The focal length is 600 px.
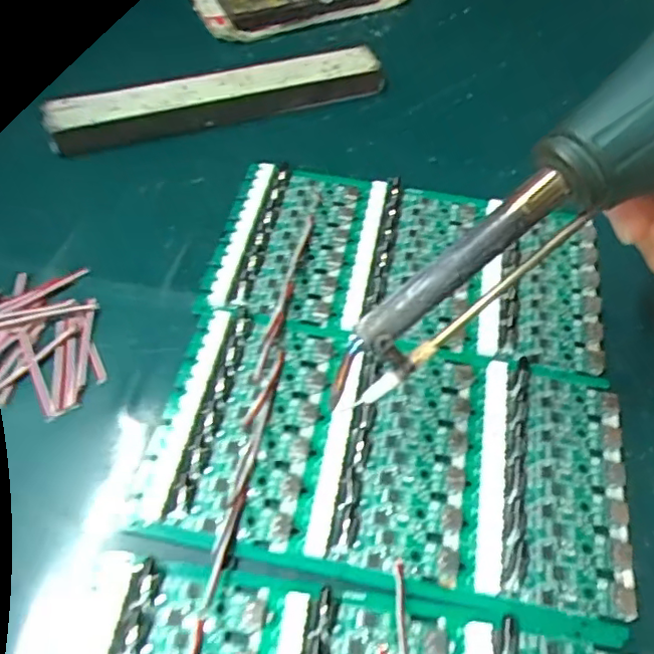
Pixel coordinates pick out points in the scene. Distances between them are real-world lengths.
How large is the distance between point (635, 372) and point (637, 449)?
39 mm

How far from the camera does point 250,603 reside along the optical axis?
0.213 m

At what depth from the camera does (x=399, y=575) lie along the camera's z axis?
0.723ft

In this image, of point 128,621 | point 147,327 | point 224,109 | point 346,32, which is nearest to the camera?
point 128,621

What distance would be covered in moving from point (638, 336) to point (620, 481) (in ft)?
0.249

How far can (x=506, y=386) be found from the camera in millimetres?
263

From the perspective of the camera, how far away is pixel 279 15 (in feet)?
1.392

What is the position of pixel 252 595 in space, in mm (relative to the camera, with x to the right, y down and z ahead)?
(-27, 96, 215)

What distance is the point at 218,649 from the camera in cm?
20.5

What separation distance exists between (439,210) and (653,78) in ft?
0.484

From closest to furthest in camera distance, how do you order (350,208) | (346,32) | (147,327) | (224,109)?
(147,327)
(350,208)
(224,109)
(346,32)

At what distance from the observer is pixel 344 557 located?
0.735ft

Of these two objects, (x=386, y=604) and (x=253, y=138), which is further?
(x=253, y=138)

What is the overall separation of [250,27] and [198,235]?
0.614 feet

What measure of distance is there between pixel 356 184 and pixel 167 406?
16.2 centimetres

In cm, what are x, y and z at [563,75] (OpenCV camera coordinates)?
(23.6, -25.1, 59.9)

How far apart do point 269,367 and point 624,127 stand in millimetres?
165

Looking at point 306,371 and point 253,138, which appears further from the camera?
point 253,138

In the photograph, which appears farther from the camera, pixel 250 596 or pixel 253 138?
pixel 253 138

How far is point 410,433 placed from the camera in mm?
253

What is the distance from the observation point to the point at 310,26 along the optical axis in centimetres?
42.6

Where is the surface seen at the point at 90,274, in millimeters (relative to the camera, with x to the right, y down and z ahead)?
(-117, -26, 298)

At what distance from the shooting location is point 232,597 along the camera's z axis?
0.705 ft
